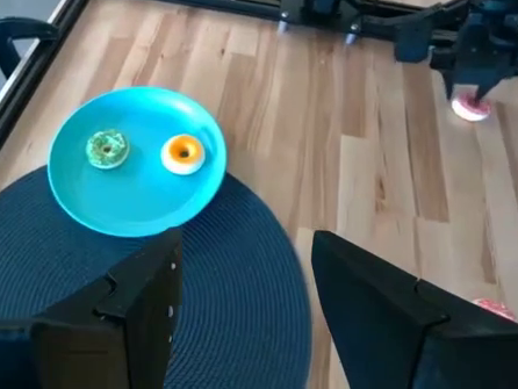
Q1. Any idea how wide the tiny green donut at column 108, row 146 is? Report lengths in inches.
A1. 1.9 in.

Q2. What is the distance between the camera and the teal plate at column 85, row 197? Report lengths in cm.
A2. 43.0 cm.

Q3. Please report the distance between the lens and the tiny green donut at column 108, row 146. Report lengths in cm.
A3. 44.4 cm.

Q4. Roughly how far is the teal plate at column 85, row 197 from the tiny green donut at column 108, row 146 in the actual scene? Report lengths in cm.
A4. 6.6 cm.

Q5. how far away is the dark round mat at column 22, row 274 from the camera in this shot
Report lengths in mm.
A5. 385 mm.

